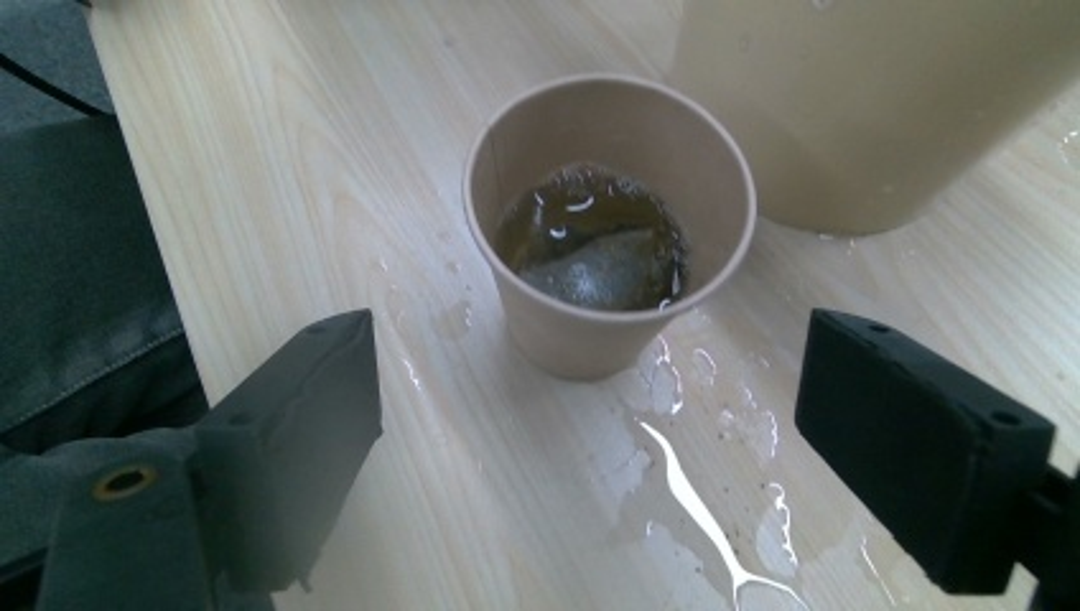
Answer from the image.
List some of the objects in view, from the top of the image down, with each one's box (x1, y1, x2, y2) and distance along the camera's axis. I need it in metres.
large beige container: [667, 0, 1080, 234], 0.175 m
beige paper cup: [464, 76, 757, 379], 0.164 m

